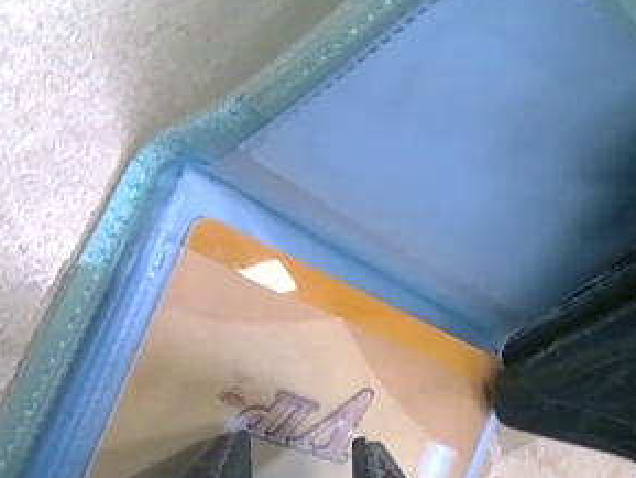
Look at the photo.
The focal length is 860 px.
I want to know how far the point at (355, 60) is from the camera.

about 12.2 cm

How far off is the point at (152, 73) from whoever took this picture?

about 14.2 cm

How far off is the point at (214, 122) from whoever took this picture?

about 13.6 cm

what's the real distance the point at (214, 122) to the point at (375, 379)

about 6.2 cm

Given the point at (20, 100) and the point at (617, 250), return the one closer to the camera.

the point at (20, 100)

